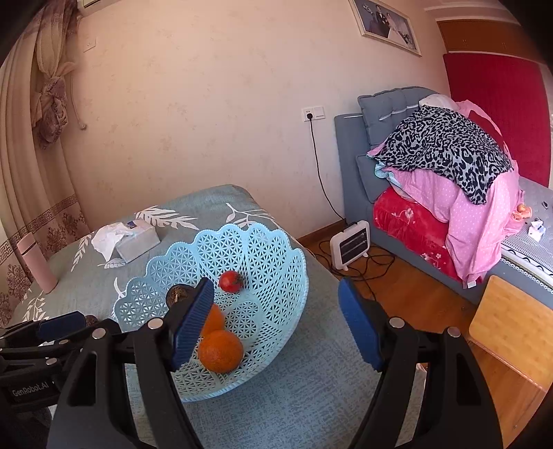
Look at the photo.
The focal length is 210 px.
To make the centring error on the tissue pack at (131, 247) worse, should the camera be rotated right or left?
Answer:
right
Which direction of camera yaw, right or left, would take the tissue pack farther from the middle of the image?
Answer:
right
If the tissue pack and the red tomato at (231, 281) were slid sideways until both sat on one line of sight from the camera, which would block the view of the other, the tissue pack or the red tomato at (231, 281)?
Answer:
the red tomato
